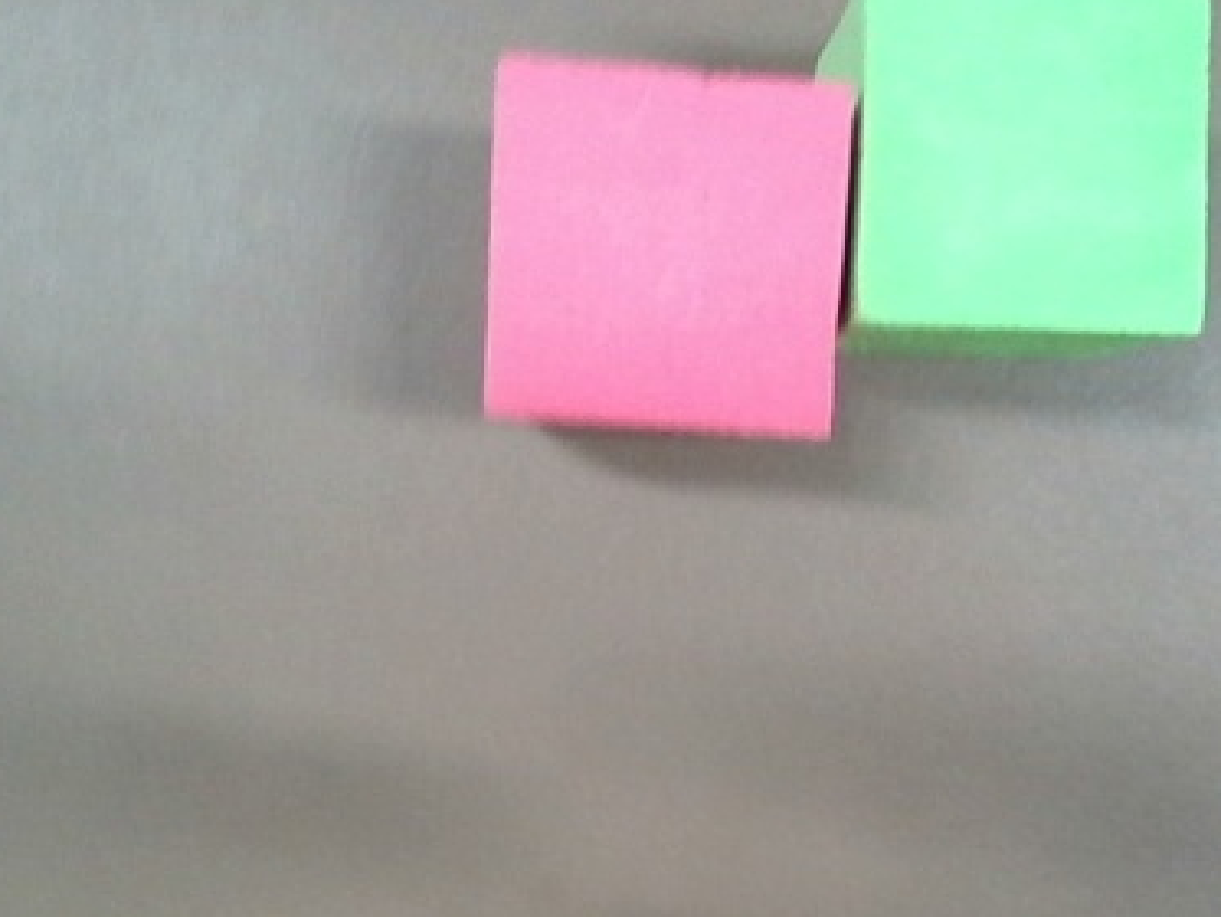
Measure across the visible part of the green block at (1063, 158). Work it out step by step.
True size ≈ 6.0 cm
Endpoints: (860, 154), (1207, 162)
Apparent size = √((1207 − 860)² + (162 − 154)²) = 347 px
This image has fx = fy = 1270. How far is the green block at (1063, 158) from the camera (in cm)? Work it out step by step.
Distance from the camera = focal length × true size / apparent size = 1270 × 6.0 / 347 = 22.0 cm
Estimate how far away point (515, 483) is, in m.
0.278
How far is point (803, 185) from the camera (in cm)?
21.5
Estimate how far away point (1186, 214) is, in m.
0.218
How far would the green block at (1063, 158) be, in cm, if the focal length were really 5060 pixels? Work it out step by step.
Distance from the camera = focal length × true size / apparent size = 5060 × 6.0 / 347 = 87.5 cm
